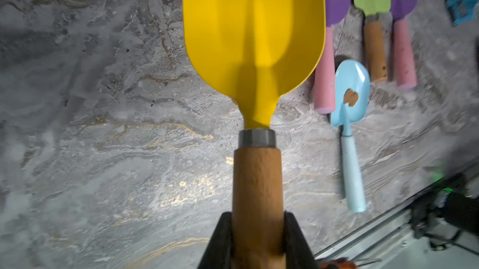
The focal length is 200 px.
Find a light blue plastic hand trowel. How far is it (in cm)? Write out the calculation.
Position in the image: (352, 76)
Opposite edges: (347, 204), (351, 60)
Span in the image = √((351 − 347)² + (204 − 60)²) = 144 px
Real span ≈ 19.6 cm
Depth = focal length × real span ÷ span in the image = 200 × 19.6 ÷ 144 = 27.2 cm
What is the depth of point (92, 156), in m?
0.172
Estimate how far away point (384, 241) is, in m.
0.360
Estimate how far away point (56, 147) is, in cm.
16.2
